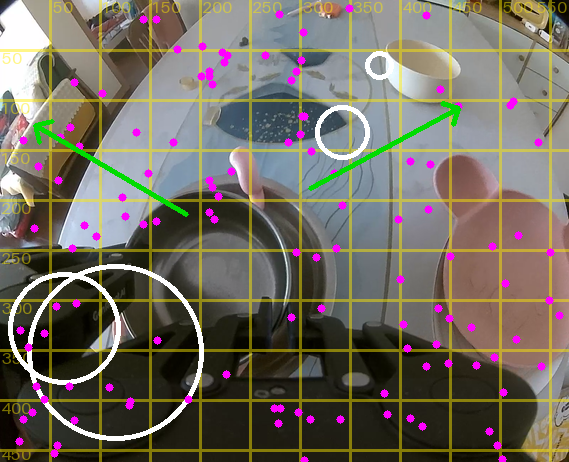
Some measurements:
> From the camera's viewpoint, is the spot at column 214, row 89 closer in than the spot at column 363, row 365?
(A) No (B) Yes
A
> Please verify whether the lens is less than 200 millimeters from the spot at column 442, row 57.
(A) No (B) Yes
A
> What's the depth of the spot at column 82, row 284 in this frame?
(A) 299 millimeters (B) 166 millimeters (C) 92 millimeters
C
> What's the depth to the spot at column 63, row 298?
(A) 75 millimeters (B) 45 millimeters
A
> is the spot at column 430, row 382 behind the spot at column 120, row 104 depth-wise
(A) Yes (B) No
B
